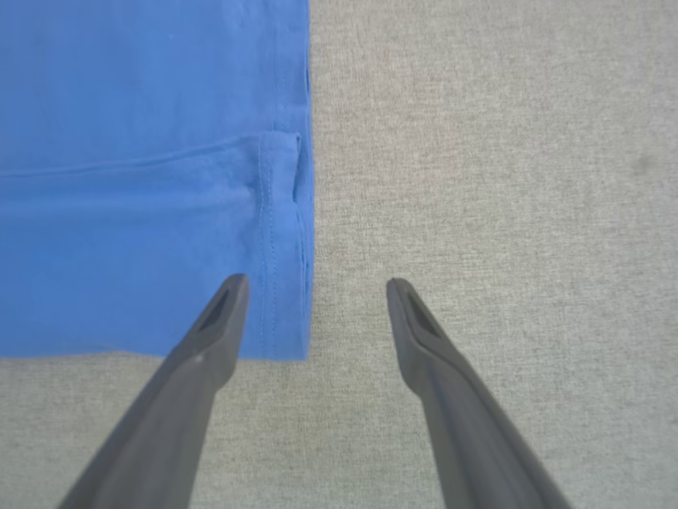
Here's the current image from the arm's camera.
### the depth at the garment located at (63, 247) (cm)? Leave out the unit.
15.9

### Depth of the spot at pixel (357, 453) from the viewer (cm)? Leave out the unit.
15.5

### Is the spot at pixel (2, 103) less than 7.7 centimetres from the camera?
no

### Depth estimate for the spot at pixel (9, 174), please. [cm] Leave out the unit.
16.3

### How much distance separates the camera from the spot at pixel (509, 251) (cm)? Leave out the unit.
16.6

